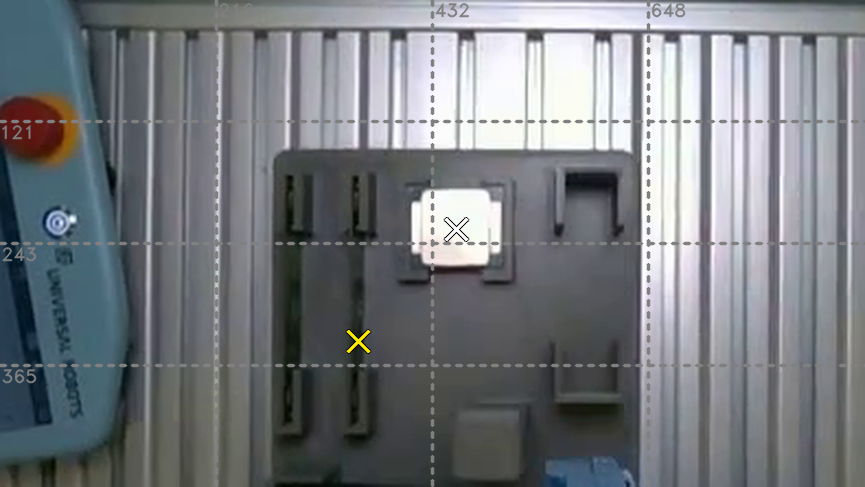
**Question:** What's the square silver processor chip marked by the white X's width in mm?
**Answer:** 48 millimeters

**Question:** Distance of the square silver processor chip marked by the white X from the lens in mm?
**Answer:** 475 millimeters

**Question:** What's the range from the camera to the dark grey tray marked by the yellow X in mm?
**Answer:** 483 millimeters

